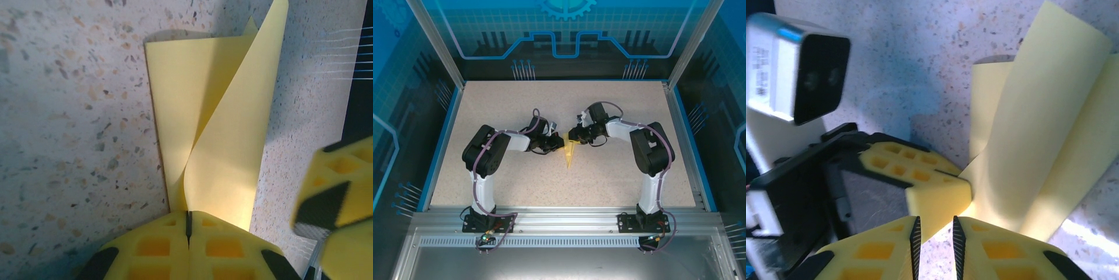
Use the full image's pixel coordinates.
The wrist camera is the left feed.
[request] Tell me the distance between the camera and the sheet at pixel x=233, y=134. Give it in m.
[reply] 0.106
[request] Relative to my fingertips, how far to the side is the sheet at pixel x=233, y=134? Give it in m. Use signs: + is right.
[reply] +0.020
